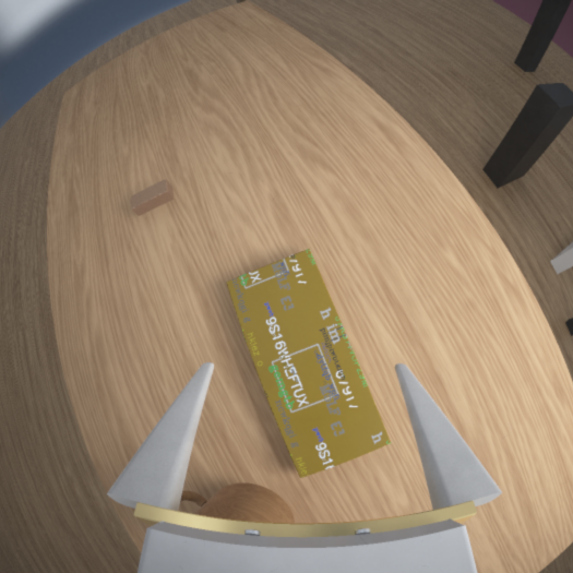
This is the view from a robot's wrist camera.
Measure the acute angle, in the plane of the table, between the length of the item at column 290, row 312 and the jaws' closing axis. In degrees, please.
68°
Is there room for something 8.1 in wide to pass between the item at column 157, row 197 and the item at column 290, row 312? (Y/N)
N
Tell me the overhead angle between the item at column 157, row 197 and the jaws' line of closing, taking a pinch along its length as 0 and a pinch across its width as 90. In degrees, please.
20°
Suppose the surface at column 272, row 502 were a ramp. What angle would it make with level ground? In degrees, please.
89°
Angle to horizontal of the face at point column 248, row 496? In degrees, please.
89°
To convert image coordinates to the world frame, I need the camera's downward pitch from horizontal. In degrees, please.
72°
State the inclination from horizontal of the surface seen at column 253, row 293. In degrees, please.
0°
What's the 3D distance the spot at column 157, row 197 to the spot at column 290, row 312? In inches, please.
8.5 in
